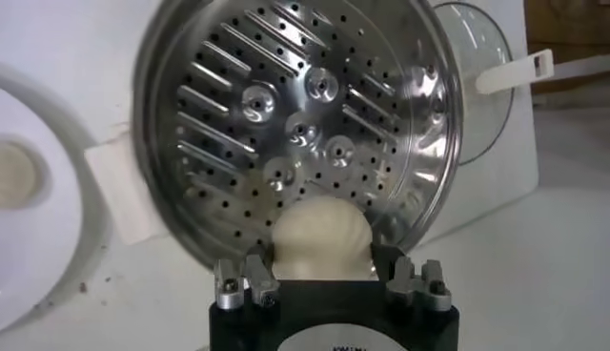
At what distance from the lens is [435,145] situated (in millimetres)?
336

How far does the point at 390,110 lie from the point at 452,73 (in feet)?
0.246

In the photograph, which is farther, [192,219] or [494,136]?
[494,136]

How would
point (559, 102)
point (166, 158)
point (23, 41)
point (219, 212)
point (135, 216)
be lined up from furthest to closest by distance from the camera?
point (559, 102) > point (23, 41) > point (219, 212) > point (166, 158) > point (135, 216)

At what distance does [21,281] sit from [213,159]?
29.3cm

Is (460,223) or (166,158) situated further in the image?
(460,223)

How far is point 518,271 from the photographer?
0.445 m

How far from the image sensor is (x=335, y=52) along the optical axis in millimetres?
331

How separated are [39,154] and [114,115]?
89 millimetres

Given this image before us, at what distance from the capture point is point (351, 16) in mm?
331

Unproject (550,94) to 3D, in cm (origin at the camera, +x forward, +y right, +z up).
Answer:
(159.4, 124.7, 42.2)

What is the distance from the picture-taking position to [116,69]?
38.6 centimetres

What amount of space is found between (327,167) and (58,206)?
32.2cm

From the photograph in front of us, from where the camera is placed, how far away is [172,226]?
0.754ft

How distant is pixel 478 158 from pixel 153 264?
0.607 m

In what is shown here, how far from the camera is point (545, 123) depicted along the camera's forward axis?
3.807ft

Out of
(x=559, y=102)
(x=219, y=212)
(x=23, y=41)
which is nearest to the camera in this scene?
(x=219, y=212)

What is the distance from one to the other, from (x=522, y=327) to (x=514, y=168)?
406mm

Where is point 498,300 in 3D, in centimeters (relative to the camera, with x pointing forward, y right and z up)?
(40.5, 24.8, -16.2)

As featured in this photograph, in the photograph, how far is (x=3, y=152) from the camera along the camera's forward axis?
1.133 feet

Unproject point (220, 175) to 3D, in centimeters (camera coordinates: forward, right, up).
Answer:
(30.3, -8.5, 0.1)

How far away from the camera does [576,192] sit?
0.604m

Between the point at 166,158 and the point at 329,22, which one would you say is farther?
the point at 329,22
